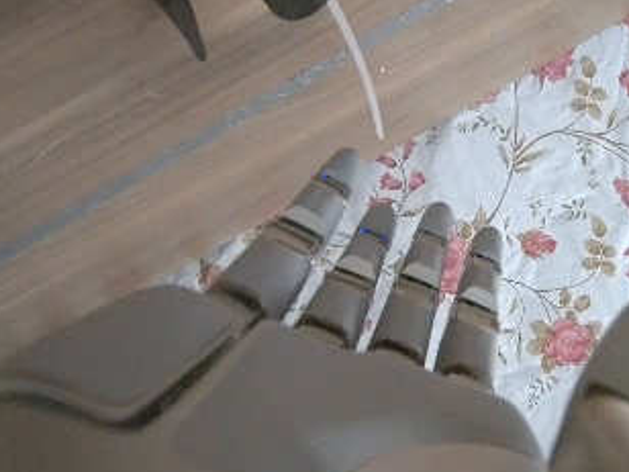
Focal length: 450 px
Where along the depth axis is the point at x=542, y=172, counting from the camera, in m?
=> Roughly 0.505m.
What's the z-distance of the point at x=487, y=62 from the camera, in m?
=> The depth is 0.405m.
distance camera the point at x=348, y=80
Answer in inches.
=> 12.8in, roughly.
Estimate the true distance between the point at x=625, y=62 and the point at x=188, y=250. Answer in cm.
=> Roughly 54.4cm in a straight line.
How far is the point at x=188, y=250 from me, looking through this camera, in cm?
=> Looks like 54.1cm.
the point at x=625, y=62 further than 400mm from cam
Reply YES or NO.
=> YES
